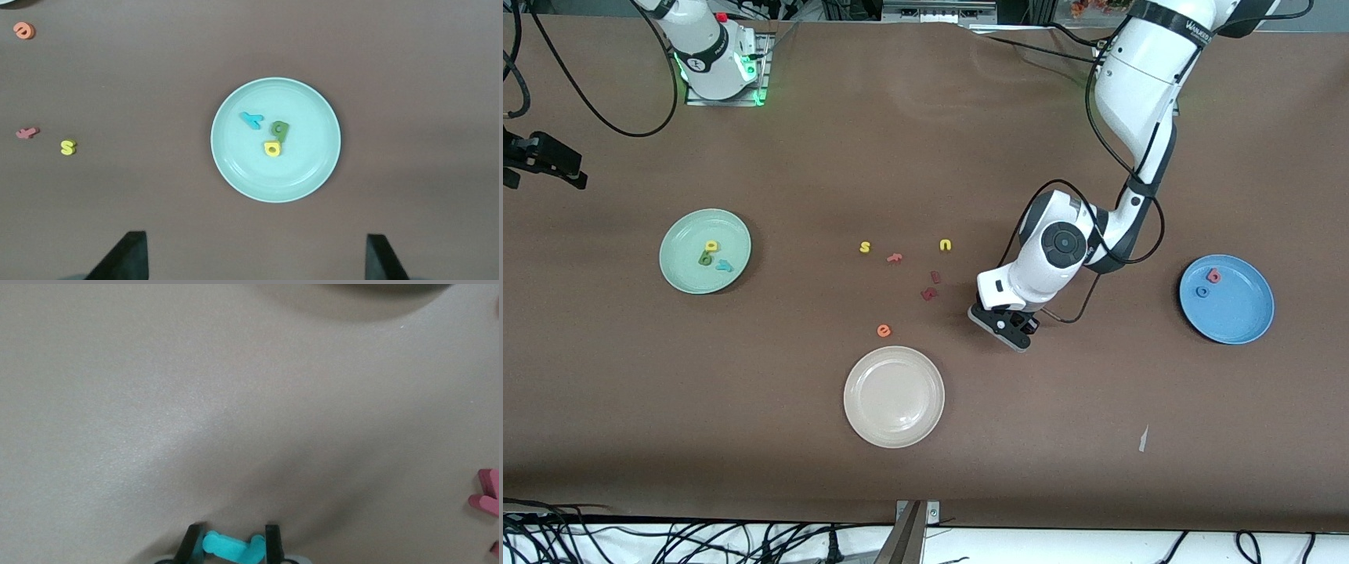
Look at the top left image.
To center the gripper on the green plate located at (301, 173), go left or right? Right
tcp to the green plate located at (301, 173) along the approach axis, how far Approximately 0.420 metres
